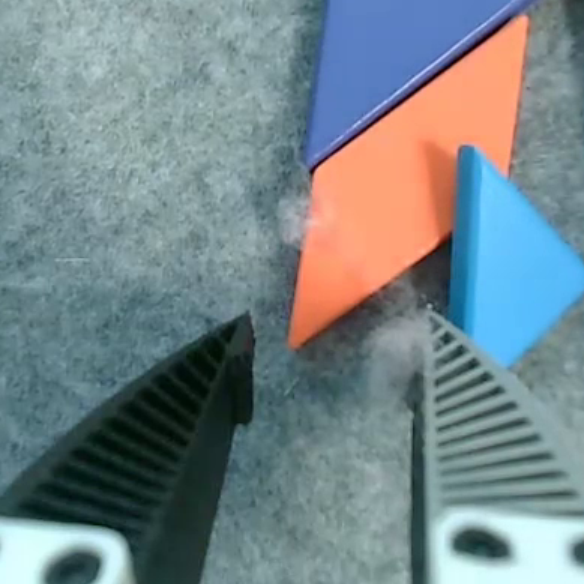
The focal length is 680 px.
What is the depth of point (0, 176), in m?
0.150
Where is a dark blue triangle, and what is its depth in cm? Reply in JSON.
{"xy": [421, 14], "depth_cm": 12.7}
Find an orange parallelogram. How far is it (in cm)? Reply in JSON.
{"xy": [389, 215], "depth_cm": 12.5}
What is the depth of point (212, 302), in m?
0.139
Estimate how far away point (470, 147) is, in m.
0.113
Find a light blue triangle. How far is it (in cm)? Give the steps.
Pixel: (509, 261)
Edge pixels: (449, 295), (535, 209)
Apparent size = sqrt((535 - 449)**2 + (295 - 209)**2) = 122 px
Actual size ~ 2.0 cm
Depth = focal length * actual size / apparent size = 680 * 2.0 / 122 = 11.1 cm
